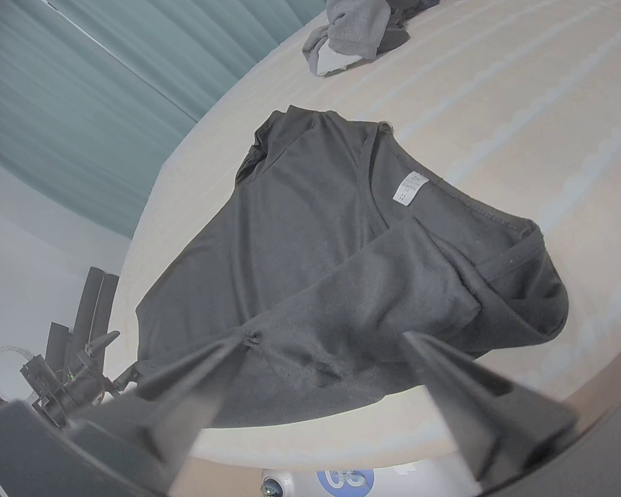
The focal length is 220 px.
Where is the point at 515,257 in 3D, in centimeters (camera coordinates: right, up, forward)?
(12.3, -0.8, 10.3)

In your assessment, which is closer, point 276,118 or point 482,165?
point 482,165

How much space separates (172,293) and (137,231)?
0.82 metres

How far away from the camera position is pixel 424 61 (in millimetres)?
217

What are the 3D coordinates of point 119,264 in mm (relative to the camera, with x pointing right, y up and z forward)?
(-2116, -226, 2000)

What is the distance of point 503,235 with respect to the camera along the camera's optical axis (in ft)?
0.38

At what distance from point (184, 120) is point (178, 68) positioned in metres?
0.39

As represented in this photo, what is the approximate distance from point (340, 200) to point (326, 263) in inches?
2.58

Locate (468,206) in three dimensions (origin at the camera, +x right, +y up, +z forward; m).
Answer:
(0.117, 0.029, 0.138)

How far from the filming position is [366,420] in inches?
5.19

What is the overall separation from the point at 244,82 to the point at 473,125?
3.620 ft

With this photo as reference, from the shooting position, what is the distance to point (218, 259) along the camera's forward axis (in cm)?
30.9

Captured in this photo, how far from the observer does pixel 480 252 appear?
12.2 cm

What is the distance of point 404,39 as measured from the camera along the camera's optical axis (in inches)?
10.03

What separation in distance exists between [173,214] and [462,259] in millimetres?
666

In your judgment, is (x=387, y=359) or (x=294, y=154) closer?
(x=387, y=359)

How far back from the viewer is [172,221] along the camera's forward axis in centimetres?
54.4

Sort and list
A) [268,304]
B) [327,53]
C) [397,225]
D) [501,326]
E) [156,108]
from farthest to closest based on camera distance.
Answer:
[156,108] → [327,53] → [268,304] → [397,225] → [501,326]

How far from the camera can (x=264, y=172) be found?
31.9cm

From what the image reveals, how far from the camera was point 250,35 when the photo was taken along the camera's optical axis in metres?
0.98

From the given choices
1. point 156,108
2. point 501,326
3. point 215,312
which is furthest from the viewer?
point 156,108

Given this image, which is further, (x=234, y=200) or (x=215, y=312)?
(x=234, y=200)

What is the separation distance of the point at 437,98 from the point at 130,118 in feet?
6.51
